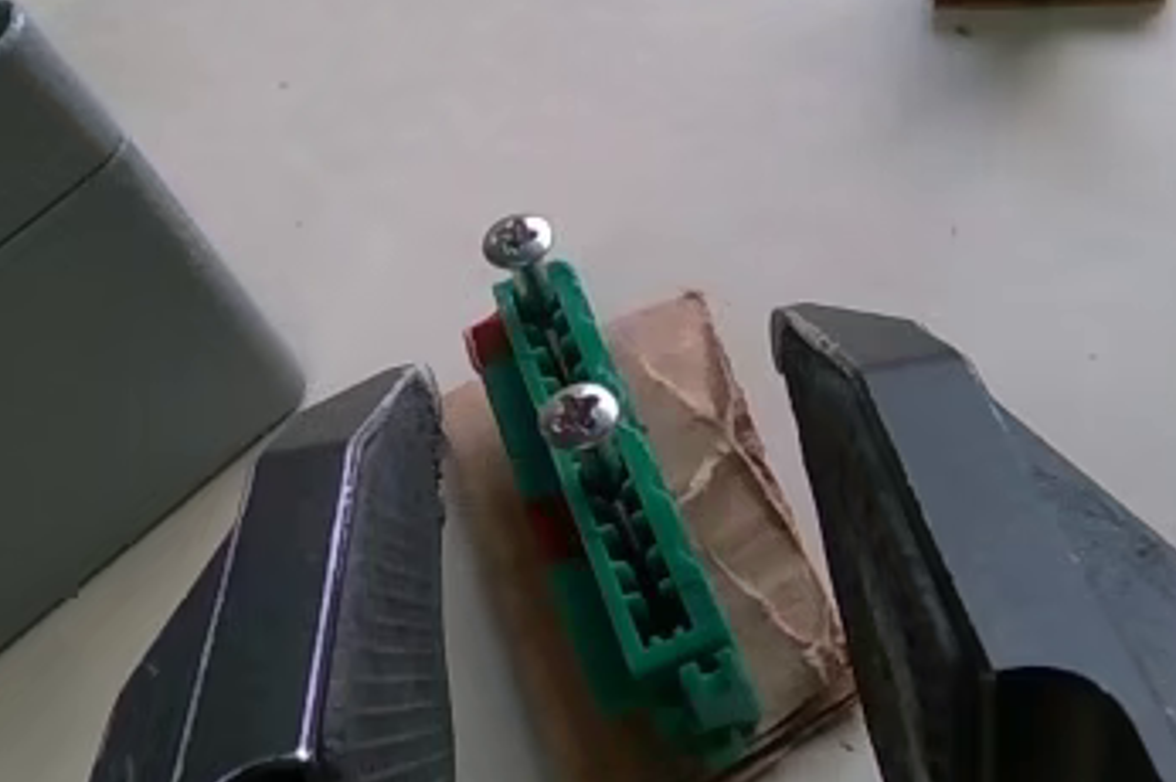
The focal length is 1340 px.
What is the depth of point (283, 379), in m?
0.138
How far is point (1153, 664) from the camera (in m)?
0.063
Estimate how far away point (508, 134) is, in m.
0.154
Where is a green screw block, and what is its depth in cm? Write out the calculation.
Position in the image: (630, 583)
Endpoints: (499, 284), (702, 756)
Size in pixels = sqrt((702 - 499)^2 + (756 - 284)^2) = 514 px
Real size: about 4.2 cm
Depth = focal length * real size / size in pixels = 1340 * 4.2 / 514 = 10.9 cm
